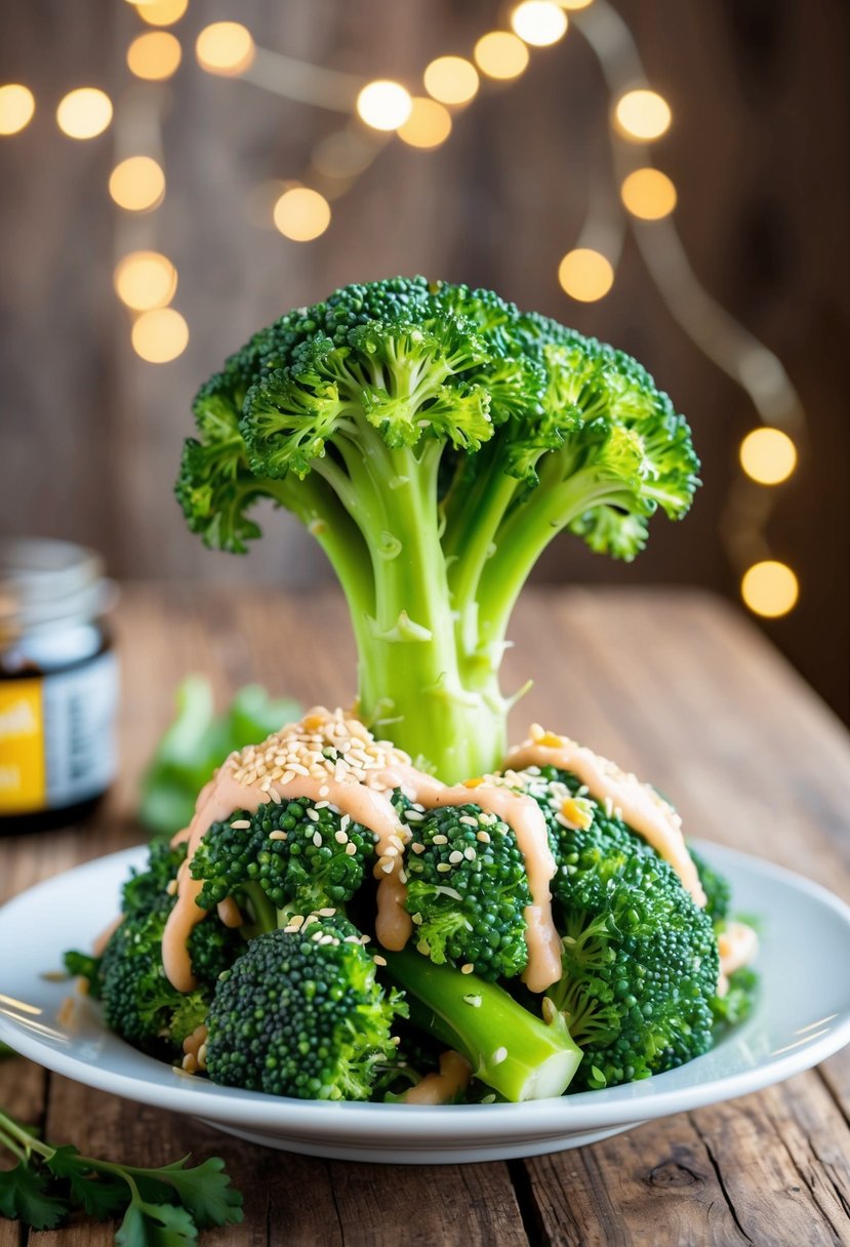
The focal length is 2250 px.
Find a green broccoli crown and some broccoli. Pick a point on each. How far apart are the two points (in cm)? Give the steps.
Green broccoli crown: pixel (624, 944), depth ≈ 55.2 cm
Broccoli: pixel (435, 479), depth ≈ 58.6 cm
Gap across the image ≈ 12.5 cm
Depth gap = 58.6 - 55.2 = 3.4 cm
Straight-line distance = sqrt(gap across the image^2 + depth gap^2) = sqrt(12.5^2 + 3.4^2) = 13.0 cm
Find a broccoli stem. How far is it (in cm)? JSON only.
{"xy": [489, 1029], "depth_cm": 53.6}
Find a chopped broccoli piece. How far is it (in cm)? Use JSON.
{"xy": [301, 1015], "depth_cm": 51.7}
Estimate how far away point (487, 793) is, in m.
0.560
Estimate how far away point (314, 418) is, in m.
0.548
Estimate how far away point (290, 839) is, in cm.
54.3
